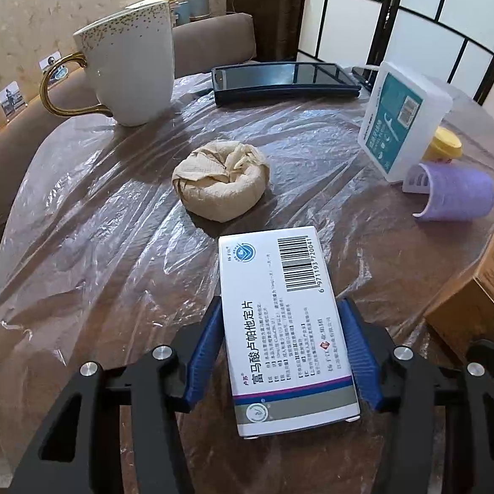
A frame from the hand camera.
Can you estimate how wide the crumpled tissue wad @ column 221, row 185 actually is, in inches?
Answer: roughly 2.1in
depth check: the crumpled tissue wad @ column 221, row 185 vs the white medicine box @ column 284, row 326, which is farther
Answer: the crumpled tissue wad
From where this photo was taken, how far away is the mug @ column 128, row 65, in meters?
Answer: roughly 0.141m
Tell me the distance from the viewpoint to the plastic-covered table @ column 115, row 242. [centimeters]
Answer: roughly 13.7cm
